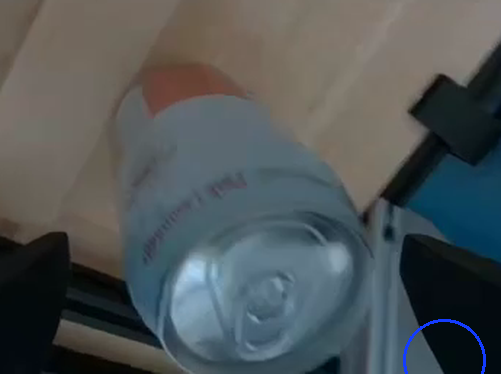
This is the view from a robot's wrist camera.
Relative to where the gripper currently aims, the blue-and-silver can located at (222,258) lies 6 millimeters to the left and 1 millimeter down.
